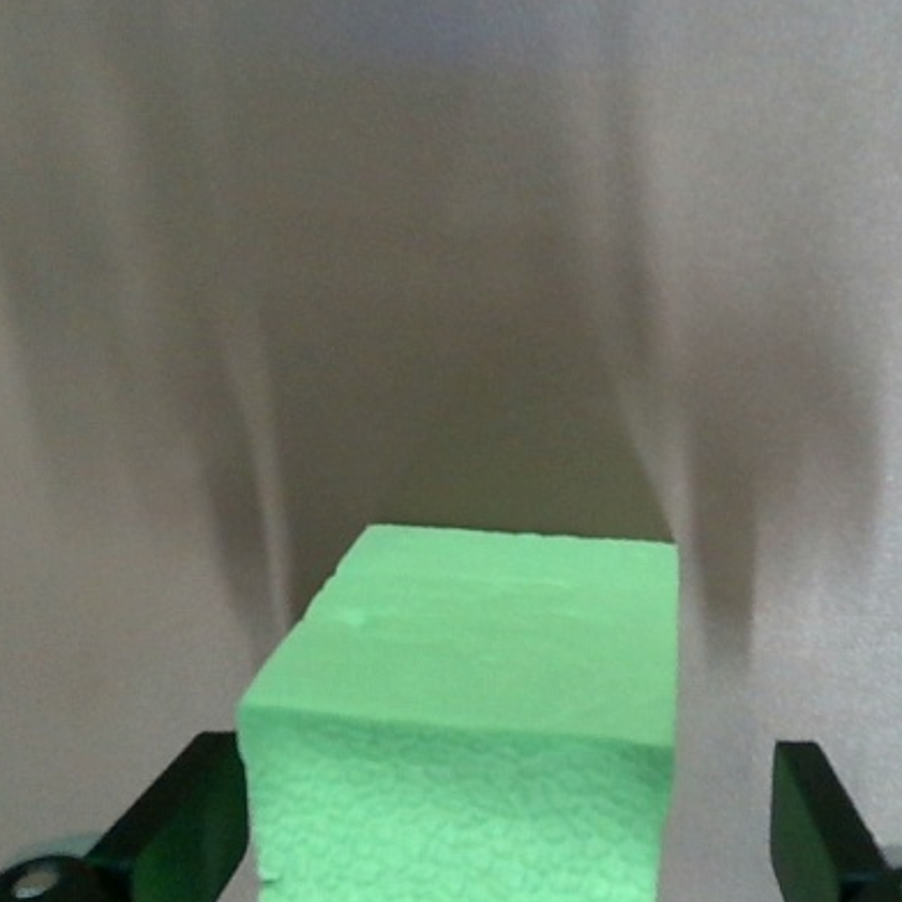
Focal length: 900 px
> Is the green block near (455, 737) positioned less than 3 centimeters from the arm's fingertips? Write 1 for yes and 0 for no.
0
